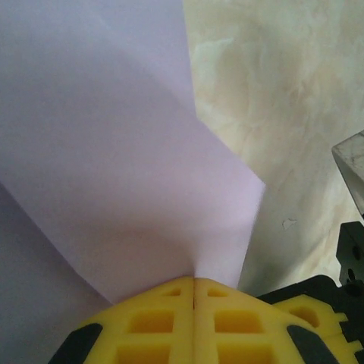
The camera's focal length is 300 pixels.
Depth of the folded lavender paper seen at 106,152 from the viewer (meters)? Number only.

0.078

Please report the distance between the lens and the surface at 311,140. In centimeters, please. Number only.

16.6

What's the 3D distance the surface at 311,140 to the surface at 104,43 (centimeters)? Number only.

13.2

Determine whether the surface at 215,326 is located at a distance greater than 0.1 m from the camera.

No

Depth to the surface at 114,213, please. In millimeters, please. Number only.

82

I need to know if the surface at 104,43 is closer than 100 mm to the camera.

Yes

